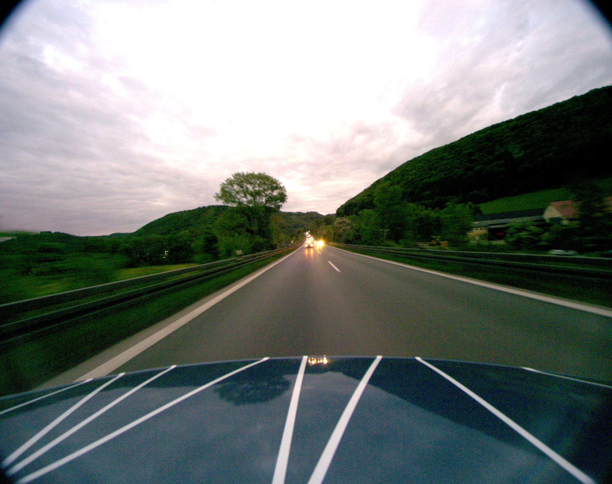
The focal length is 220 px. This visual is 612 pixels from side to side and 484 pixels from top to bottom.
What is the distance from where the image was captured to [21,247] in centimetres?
920

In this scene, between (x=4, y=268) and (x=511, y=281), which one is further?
(x=4, y=268)

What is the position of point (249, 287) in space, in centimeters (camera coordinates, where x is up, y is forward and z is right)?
(-178, 856, -224)

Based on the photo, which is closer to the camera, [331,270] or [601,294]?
[601,294]

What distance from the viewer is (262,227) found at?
4465cm

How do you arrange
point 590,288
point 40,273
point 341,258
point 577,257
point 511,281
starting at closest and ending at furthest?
point 590,288 < point 511,281 < point 40,273 < point 341,258 < point 577,257

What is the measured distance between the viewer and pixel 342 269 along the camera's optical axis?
43.7 ft

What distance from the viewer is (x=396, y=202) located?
126 ft

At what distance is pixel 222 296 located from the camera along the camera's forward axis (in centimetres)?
737

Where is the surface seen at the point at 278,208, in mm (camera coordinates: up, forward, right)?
(8006, 52795, -6761)

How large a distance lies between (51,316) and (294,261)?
52.2 feet

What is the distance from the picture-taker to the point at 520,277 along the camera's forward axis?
6.50 meters

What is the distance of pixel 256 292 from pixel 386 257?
1324cm

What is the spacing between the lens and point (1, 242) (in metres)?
8.57

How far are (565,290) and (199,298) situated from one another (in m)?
9.99

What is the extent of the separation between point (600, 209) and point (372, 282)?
193 feet

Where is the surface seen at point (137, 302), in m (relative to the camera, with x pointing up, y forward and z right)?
(-1.37, 4.91, -3.81)

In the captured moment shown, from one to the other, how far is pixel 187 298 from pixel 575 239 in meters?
70.7

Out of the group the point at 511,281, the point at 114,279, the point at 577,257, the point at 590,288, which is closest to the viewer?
the point at 590,288

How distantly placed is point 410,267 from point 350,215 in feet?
196

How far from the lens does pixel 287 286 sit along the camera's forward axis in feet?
27.6

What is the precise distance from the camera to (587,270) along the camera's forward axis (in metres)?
5.06

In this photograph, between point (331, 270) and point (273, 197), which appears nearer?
point (331, 270)
